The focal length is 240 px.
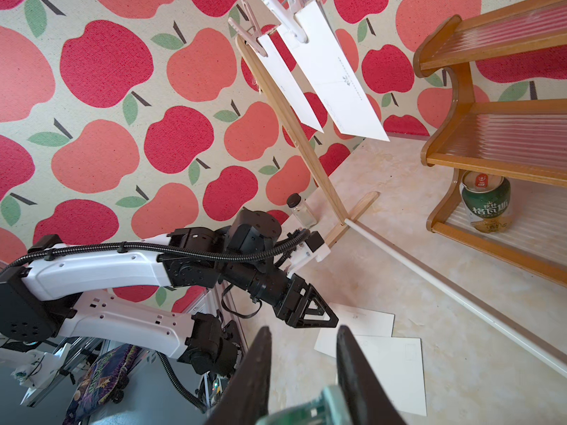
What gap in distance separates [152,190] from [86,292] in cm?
34.8

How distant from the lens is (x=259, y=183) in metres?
0.817

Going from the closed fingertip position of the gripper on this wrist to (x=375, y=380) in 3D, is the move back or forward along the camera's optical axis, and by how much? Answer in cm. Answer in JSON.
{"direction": "back", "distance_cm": 2.9}

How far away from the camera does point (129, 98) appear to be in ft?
1.999

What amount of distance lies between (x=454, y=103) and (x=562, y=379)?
38.9 centimetres

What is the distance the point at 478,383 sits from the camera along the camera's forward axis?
30.8 cm

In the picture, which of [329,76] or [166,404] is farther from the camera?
[166,404]

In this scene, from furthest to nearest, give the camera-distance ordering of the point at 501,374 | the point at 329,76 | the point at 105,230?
the point at 105,230 > the point at 501,374 > the point at 329,76

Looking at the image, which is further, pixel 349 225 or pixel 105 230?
pixel 105 230

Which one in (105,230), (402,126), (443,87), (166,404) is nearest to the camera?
(443,87)

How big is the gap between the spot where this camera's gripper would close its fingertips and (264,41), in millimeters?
336

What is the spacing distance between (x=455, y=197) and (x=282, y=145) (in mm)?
526

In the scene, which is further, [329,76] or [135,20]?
[135,20]

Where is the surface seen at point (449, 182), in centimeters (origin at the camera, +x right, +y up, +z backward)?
(38.9, 6.5, -52.7)

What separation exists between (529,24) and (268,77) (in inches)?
13.65

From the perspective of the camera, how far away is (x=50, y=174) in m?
0.609

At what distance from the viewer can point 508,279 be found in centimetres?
35.3

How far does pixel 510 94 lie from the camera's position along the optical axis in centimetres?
45.0

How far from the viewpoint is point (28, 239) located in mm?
637

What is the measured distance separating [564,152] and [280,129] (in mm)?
653

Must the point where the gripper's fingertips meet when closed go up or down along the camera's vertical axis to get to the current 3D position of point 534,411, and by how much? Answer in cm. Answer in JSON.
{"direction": "down", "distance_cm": 17.2}

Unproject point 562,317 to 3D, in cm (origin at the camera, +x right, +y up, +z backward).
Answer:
(37.3, -13.1, -29.4)

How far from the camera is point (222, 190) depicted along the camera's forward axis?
774mm

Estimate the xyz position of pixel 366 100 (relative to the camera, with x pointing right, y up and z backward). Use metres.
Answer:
(0.083, 0.105, -0.229)

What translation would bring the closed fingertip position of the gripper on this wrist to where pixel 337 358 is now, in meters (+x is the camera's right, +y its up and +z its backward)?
(0.011, 0.001, 0.015)

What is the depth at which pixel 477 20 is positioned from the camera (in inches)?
12.36

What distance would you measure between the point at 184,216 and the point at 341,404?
0.762 meters
